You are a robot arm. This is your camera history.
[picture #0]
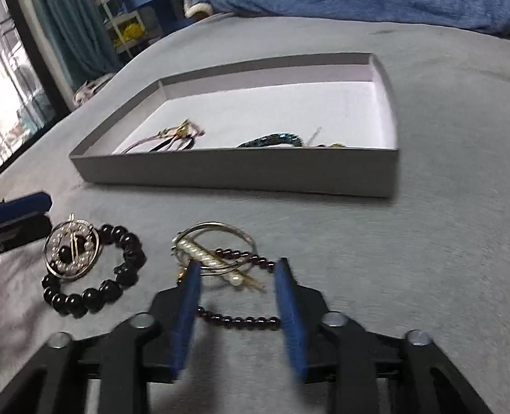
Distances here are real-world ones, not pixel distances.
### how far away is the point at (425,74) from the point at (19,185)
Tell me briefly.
About 59.9cm, straight-line.

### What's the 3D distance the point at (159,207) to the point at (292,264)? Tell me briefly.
Somewhere around 11.4cm.

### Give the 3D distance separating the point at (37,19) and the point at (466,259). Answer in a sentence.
I'd say 233.8cm.

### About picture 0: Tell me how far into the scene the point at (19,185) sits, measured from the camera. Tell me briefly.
Roughly 31.5cm.

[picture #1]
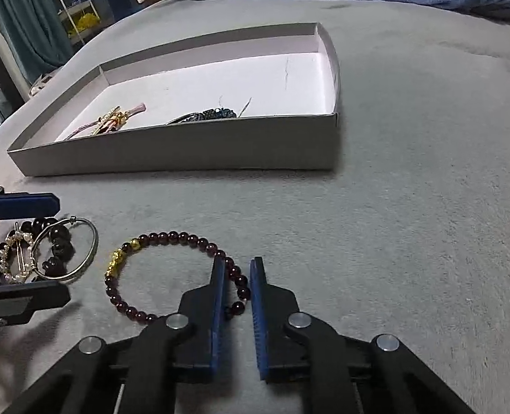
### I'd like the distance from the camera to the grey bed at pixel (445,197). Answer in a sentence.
The camera is 12.9cm from the grey bed at pixel (445,197).

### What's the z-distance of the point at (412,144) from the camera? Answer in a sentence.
I'd estimate 16.0cm.

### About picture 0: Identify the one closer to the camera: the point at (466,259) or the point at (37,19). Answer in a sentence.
Pretty sure it's the point at (466,259).

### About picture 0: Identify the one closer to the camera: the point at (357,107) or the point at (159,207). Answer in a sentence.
The point at (159,207) is closer to the camera.

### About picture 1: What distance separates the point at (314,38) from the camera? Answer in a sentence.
I'd estimate 25.3cm.

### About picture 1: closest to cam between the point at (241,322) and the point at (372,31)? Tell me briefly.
Closer: the point at (241,322)

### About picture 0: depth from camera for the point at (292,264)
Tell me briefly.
Around 14.8cm.

